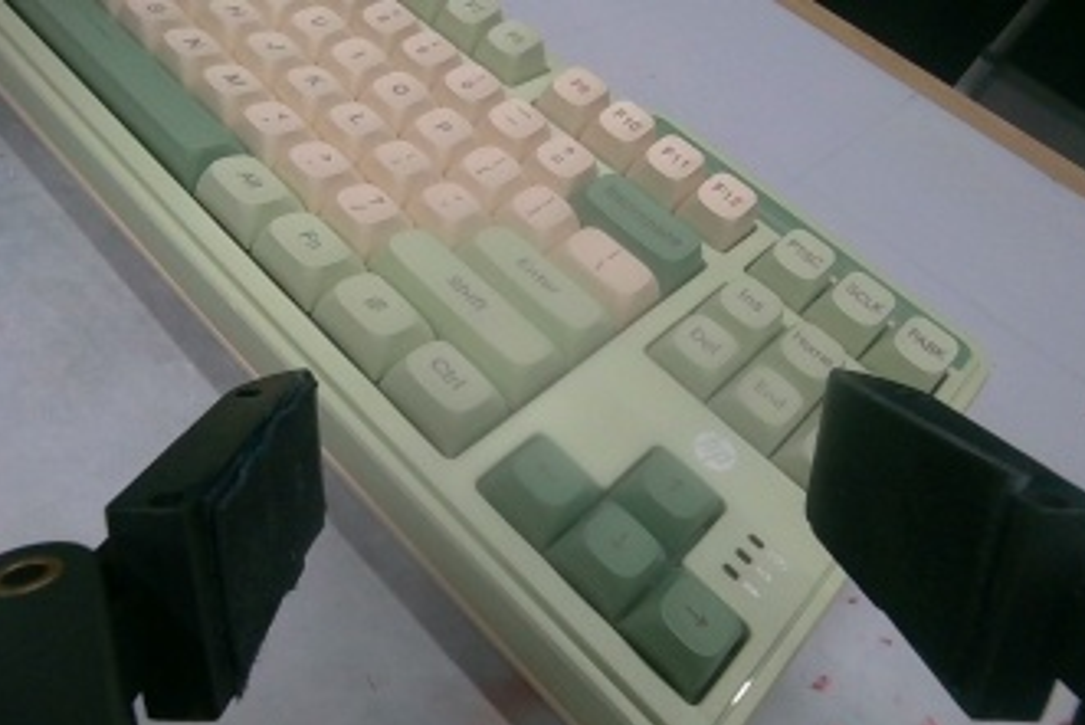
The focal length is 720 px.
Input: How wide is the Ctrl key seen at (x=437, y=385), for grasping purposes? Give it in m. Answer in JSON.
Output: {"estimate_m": 0.02}
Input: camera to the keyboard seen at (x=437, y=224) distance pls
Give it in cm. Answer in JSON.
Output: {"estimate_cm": 18}
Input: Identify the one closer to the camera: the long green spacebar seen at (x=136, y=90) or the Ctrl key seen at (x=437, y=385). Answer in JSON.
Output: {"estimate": "Ctrl key"}
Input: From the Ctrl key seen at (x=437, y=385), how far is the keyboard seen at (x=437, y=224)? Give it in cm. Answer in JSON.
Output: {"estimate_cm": 5}
